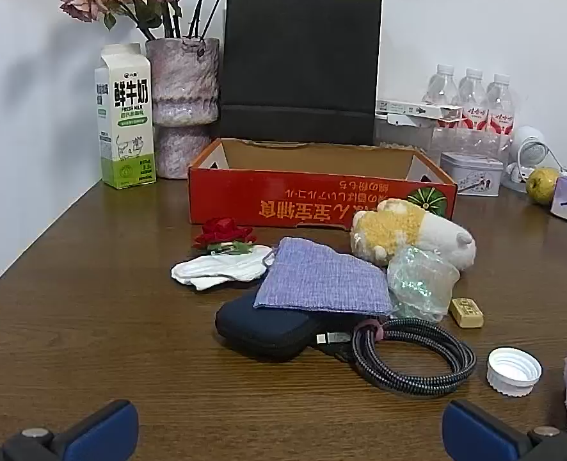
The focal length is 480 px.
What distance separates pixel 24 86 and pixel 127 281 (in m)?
0.637

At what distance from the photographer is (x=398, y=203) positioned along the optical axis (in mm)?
504

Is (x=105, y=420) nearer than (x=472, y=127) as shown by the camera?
Yes

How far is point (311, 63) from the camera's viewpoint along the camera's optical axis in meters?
0.746

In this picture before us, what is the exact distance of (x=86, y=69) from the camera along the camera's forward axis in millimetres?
828

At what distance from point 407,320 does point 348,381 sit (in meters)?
0.079

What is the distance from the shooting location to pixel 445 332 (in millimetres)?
348

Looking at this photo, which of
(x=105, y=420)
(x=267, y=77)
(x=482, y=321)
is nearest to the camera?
(x=105, y=420)

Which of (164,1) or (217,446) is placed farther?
(164,1)

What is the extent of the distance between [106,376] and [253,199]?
311 millimetres

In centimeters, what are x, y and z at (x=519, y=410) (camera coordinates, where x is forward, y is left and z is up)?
(27.8, -16.1, -11.8)

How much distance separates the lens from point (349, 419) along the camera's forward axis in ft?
0.899

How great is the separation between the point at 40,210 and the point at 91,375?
2.412 feet

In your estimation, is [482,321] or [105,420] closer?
[105,420]

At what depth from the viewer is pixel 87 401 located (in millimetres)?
275

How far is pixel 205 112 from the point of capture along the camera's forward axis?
764 mm

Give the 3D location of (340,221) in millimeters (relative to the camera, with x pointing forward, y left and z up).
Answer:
(575, -68, 12)

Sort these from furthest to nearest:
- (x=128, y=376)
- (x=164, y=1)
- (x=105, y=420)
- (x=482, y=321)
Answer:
1. (x=164, y=1)
2. (x=482, y=321)
3. (x=128, y=376)
4. (x=105, y=420)

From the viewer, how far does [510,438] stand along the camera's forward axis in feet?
0.316

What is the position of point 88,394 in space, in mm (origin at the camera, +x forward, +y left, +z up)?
(281, 129, -105)

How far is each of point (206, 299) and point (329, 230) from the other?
21.5cm

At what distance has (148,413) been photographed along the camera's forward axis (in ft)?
0.887

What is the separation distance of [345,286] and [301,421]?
117 mm
